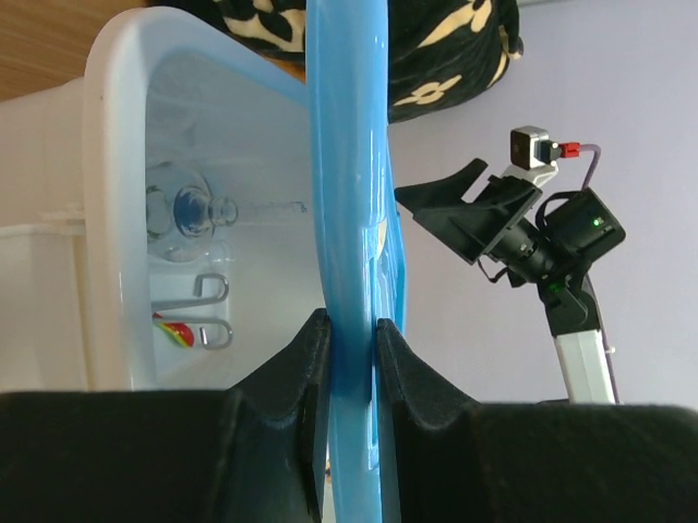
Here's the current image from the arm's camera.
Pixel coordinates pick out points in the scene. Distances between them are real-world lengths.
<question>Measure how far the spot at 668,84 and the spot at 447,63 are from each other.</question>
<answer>498 millimetres</answer>
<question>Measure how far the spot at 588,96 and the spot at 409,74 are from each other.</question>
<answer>473 millimetres</answer>
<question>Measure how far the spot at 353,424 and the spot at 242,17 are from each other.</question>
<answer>445 millimetres</answer>
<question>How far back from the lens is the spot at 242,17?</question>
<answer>432 millimetres</answer>
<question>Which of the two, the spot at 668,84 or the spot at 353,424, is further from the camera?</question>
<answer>the spot at 668,84</answer>
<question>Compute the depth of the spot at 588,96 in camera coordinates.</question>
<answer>825 millimetres</answer>
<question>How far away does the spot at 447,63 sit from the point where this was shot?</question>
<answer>586 millimetres</answer>
